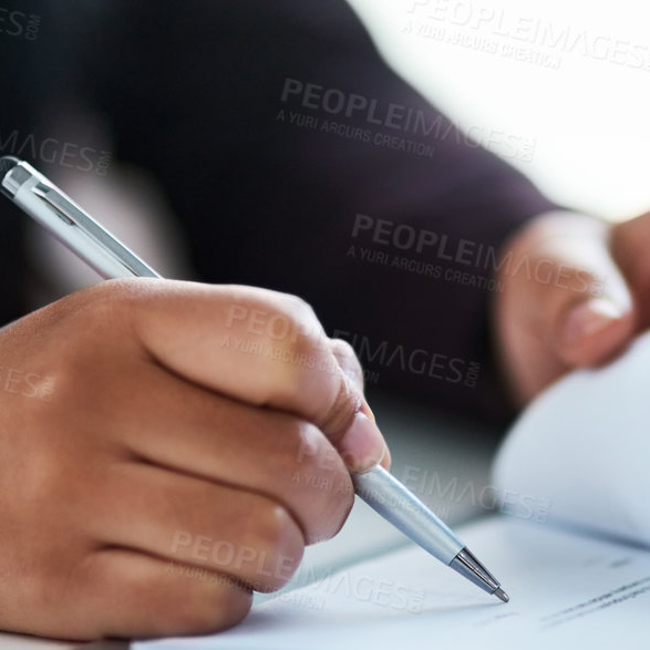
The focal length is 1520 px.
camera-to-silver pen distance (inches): 12.6
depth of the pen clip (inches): 12.6
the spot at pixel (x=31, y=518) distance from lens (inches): 11.4
